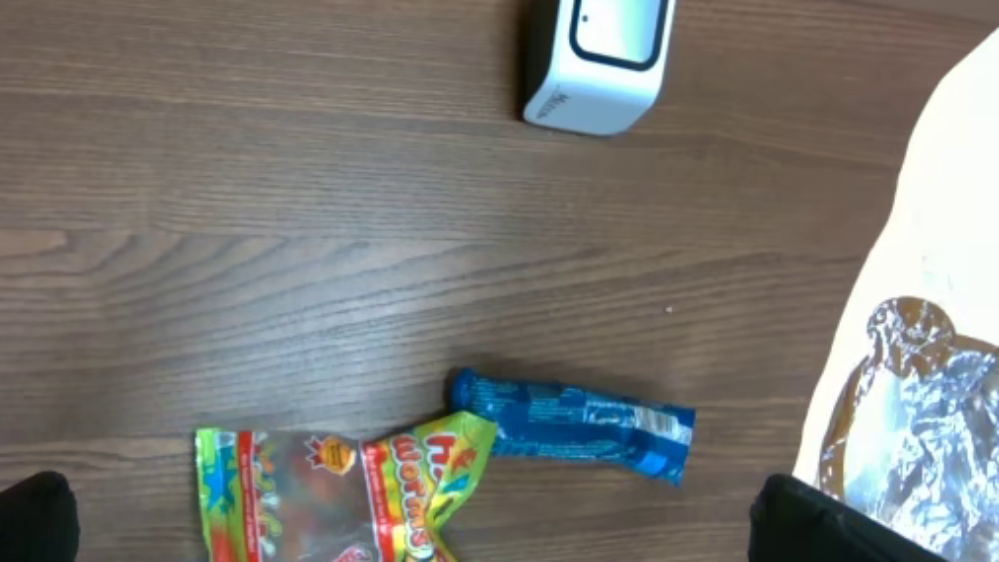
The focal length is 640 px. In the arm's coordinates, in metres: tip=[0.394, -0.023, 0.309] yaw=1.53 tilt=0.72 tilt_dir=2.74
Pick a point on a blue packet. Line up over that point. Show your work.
Blue packet: pixel (562, 421)
Spot straight below the gripper: (249, 440)
Offset right in the picture ≈ 0.199 m
Offset up in the picture ≈ 0.013 m
Picture right, in the arm's axes = (cos(yaw), sin(yaw)) = (cos(1.53), sin(1.53)) = (0.041, 0.999)
Picture up, in the arm's axes = (-sin(yaw), cos(yaw)) = (-0.999, 0.041)
Move = offset right * picture right + offset up * picture up = 0.199 * (0.041, 0.999) + 0.013 * (-0.999, 0.041) = (-0.005, 0.199) m
Target = tip + move = (0.394, -0.023) + (-0.005, 0.199) = (0.389, 0.176) m
Length of the move = sqrt((-0.005)^2 + 0.199^2) = 0.199 m
Already lined up (within 0.02 m)? 0.199 >= 0.02, so no
